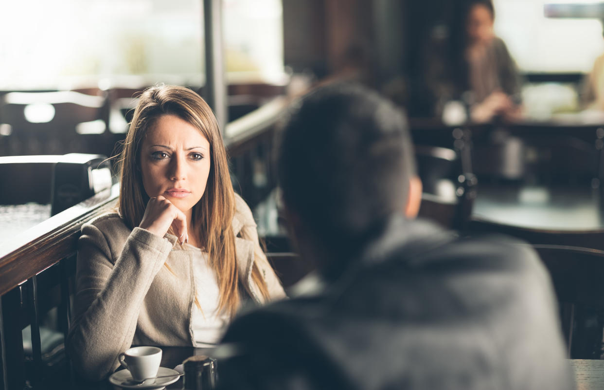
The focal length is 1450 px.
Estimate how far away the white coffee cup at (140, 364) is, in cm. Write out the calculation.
Edges: (118, 359), (161, 359)
Physical size ≈ 6.4 cm
Size in the image = 161 - 118 = 43 px
Depth = focal length · physical size / size in the image = 1450 · 6.4 / 43 = 215.8 cm
